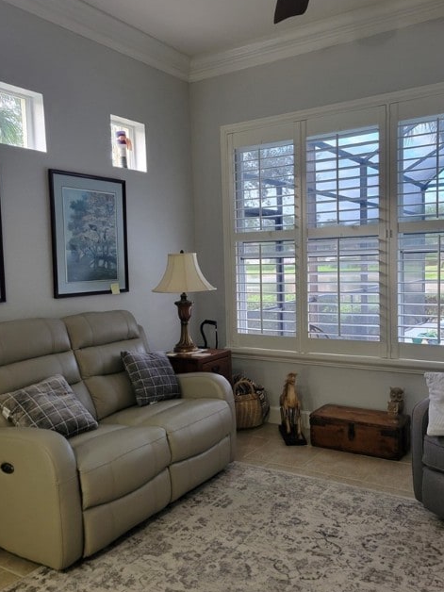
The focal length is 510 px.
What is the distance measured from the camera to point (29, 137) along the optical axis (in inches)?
131

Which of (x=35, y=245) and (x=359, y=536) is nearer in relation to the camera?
(x=359, y=536)

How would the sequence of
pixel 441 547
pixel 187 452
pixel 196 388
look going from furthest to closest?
pixel 196 388 → pixel 187 452 → pixel 441 547

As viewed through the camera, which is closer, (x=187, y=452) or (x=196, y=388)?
(x=187, y=452)

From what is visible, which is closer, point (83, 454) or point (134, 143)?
point (83, 454)

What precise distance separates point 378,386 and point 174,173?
2.44 metres

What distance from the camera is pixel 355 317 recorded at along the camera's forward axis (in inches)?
150

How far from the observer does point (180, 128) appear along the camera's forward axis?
4506 mm

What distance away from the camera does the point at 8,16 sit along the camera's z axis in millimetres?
3100

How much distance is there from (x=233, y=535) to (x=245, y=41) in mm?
3592

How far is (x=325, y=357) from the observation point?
3.97 meters

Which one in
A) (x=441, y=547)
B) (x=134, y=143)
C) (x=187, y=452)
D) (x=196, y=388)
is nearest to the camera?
(x=441, y=547)

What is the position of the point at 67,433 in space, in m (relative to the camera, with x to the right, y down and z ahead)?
(-0.80, 0.71, 2.66)

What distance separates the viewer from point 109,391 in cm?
321

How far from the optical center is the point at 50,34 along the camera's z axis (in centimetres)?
335

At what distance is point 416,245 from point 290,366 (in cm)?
139

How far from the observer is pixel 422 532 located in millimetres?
2495

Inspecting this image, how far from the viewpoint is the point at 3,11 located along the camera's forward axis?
3.07 m

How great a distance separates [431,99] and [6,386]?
127 inches

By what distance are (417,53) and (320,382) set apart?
2.51 m

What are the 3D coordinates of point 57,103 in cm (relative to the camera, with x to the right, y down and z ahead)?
(-109, -128, 340)

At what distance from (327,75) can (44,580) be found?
12.2 feet

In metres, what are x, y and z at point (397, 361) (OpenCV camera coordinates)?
(1.27, 0.47, 3.66)
